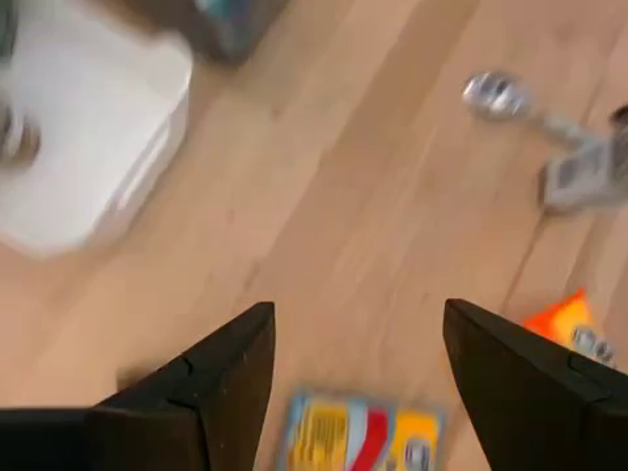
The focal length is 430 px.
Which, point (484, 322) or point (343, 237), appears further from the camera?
point (343, 237)

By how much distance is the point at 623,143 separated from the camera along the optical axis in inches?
11.33

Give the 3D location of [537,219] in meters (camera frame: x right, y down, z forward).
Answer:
(0.193, -0.014, 0.363)

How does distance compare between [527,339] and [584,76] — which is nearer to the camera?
[527,339]

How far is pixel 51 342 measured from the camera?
0.276 metres

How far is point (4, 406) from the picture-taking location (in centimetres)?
26.7

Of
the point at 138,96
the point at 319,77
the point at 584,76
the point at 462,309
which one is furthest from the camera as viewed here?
the point at 584,76

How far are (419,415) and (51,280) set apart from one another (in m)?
0.266

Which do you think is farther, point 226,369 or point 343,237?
point 343,237

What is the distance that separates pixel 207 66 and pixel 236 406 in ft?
1.002

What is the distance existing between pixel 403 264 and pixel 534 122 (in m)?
0.184

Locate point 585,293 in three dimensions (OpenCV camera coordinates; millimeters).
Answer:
(235, 50, 361)

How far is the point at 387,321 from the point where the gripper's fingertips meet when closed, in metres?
0.223

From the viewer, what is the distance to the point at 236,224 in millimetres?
311

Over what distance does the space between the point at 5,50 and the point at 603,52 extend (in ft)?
1.663

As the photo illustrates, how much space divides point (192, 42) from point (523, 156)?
0.956 ft

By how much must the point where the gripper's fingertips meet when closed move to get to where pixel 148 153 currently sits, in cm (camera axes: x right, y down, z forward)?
(-10.4, -6.6, 13.0)

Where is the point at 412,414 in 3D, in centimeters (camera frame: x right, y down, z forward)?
(6.9, 12.4, 29.2)

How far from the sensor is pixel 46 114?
292 mm

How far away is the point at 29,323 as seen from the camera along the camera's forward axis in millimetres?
275

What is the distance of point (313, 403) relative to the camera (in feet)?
0.917

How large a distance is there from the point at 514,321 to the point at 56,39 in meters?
0.409

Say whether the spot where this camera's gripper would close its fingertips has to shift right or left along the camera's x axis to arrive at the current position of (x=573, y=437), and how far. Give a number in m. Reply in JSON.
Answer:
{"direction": "right", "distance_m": 0.026}

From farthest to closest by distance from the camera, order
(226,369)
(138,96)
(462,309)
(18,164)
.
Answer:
(138,96), (18,164), (462,309), (226,369)

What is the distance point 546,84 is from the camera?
0.387 m

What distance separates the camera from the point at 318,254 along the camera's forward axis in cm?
32.0

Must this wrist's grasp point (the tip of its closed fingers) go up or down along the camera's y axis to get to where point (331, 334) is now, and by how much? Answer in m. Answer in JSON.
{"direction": "down", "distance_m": 0.053}
